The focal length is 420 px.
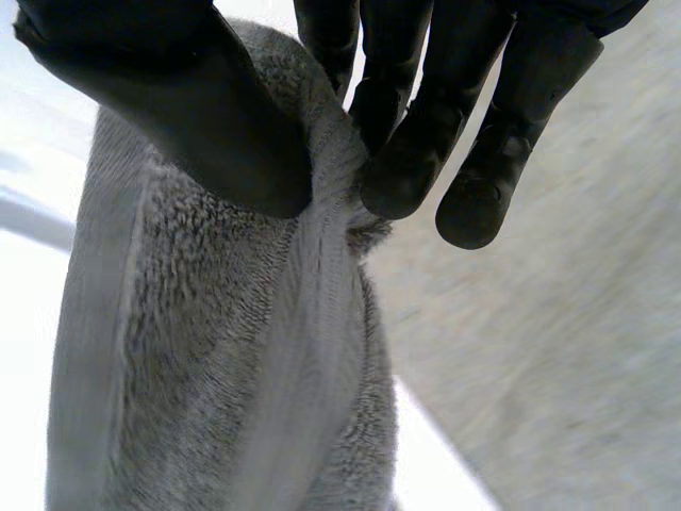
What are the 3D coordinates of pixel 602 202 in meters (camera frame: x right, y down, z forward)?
(0.373, -0.069, 0.583)

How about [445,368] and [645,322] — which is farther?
[445,368]

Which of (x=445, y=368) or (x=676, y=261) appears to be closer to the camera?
(x=676, y=261)

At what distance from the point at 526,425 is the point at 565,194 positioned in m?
0.339

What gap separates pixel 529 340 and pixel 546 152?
1.008ft

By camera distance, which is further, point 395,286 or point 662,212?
point 395,286

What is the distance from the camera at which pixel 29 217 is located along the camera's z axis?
20.51 inches

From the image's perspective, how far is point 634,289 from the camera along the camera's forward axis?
516 millimetres

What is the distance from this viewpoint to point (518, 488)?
529 millimetres

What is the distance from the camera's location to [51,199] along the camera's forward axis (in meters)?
0.574

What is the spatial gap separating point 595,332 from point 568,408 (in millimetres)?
101

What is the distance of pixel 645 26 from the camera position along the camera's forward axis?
2.072ft

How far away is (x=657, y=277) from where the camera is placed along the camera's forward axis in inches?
19.82

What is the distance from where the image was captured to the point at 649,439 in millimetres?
454

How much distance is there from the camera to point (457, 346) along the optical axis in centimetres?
66.9

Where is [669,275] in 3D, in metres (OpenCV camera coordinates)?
(0.397, 0.028, 0.495)

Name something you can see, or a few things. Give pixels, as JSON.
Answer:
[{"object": "towel", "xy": [214, 361]}]

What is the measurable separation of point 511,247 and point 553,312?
12.7 cm
